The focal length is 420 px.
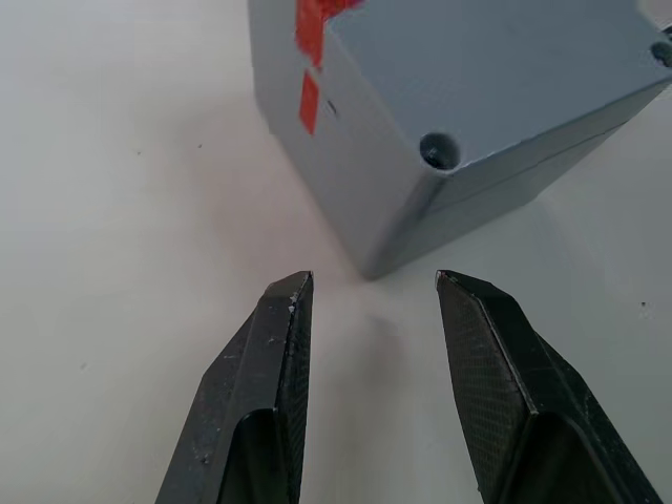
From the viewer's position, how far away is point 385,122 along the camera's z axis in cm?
7.3

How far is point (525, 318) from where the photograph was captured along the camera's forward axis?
7.2 cm

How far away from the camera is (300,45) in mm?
90

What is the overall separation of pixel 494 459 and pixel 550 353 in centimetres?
1.9

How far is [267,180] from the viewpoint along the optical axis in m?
0.128

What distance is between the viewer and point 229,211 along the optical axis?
0.402ft

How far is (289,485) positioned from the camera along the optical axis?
0.209ft

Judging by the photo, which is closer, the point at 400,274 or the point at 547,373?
the point at 547,373

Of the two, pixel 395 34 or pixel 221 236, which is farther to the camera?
pixel 221 236

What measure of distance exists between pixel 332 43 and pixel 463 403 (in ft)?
0.242

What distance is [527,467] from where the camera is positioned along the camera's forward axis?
0.060 m

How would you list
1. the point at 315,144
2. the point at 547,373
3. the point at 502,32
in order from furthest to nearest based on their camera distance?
the point at 315,144 > the point at 502,32 > the point at 547,373

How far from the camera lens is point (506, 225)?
137 millimetres

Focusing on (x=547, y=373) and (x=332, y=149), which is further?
(x=332, y=149)

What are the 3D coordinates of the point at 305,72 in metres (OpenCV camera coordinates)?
(-0.007, -0.041, 0.094)

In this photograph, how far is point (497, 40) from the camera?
0.083 m

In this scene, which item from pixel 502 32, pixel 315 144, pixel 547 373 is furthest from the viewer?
pixel 315 144

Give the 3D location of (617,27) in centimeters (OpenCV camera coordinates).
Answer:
(6.2, -4.9, 8.9)

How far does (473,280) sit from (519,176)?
3.0 cm

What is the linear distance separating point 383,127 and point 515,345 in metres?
0.044

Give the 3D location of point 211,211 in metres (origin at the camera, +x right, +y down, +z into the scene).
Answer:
(-0.037, -0.012, 0.122)

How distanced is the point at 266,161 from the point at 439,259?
6.2cm
